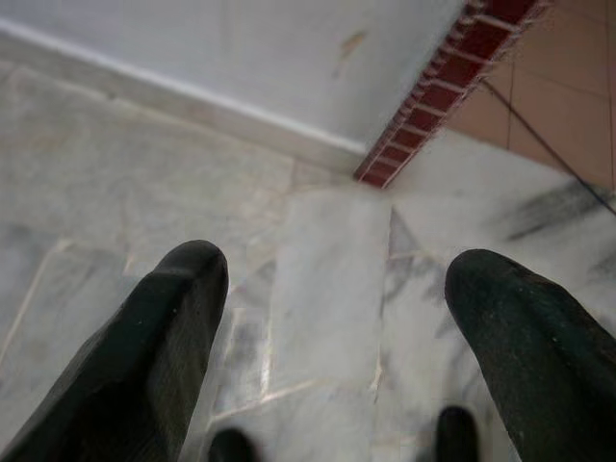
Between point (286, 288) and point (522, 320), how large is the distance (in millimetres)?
641

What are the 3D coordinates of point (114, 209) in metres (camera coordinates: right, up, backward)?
(-0.353, 0.043, -0.687)

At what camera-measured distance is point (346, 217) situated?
2.526 ft

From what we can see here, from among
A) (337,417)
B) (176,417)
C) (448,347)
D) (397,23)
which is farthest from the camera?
(448,347)

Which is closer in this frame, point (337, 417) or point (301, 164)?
point (337, 417)

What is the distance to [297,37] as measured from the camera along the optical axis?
0.537m

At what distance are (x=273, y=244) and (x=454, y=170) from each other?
1.436 feet

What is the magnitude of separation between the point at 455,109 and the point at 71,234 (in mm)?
645

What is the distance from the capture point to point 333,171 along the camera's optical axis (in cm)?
79.5

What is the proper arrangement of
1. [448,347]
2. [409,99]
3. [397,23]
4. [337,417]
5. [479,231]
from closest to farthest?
[397,23], [409,99], [337,417], [448,347], [479,231]

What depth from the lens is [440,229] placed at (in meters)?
0.806

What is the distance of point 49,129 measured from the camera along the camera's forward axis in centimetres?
71.7

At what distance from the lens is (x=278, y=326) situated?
677mm

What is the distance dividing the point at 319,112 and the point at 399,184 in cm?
25.2

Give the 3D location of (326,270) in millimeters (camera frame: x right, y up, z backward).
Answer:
(26, -70, -728)

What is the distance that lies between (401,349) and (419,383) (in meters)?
0.064

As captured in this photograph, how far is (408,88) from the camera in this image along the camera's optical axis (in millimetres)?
554

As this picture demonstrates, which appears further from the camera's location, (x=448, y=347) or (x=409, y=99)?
(x=448, y=347)

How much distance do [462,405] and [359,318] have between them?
0.240 m

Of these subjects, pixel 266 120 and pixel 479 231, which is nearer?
pixel 266 120

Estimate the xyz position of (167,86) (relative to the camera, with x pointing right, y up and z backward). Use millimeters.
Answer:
(-259, 264, -692)

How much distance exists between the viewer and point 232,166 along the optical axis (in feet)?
2.476

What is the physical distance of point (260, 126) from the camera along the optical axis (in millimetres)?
729
